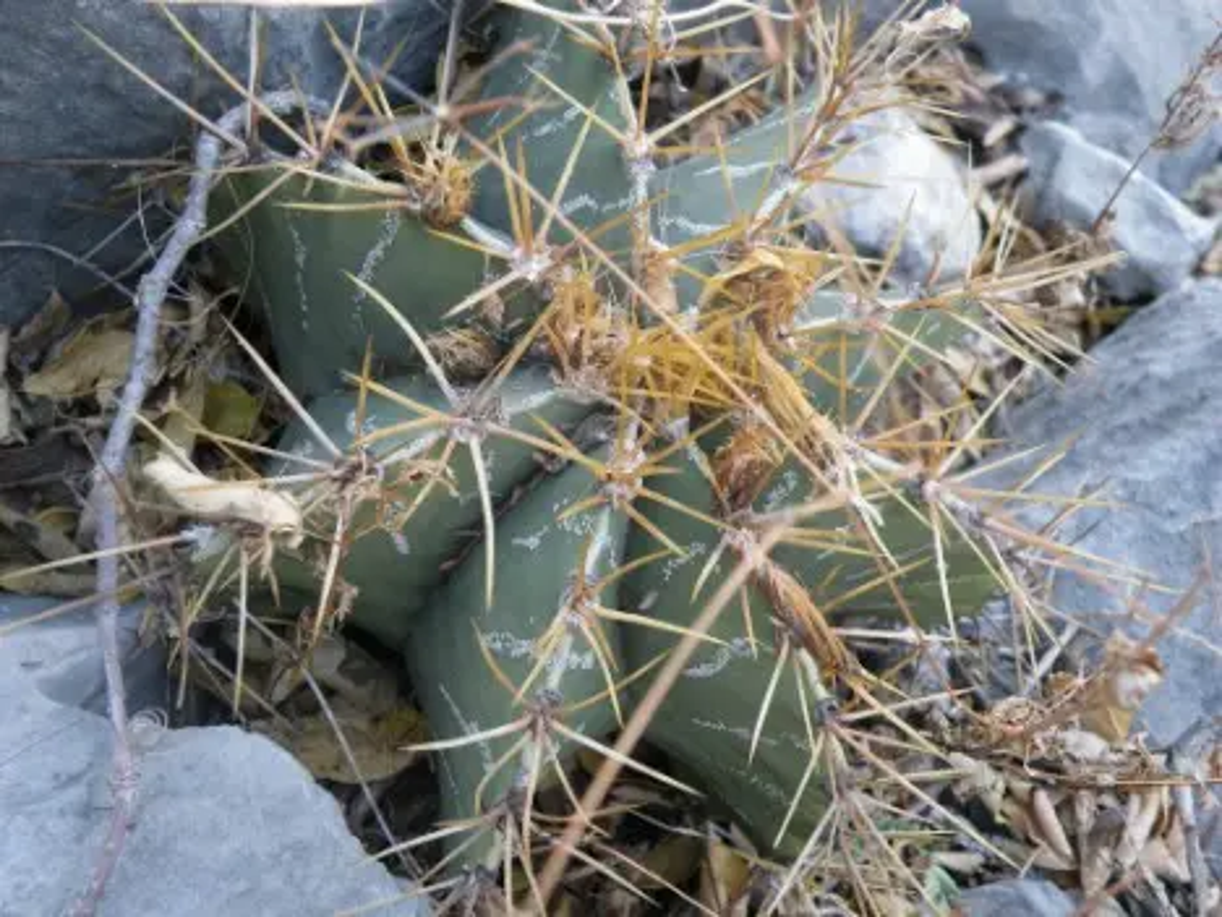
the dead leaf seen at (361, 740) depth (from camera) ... 44.1 cm.
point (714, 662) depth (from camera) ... 39.8 cm.
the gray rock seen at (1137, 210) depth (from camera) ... 56.9 cm.
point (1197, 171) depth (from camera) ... 59.6 cm.
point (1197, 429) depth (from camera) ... 50.5 cm.
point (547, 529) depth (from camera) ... 38.3 cm.
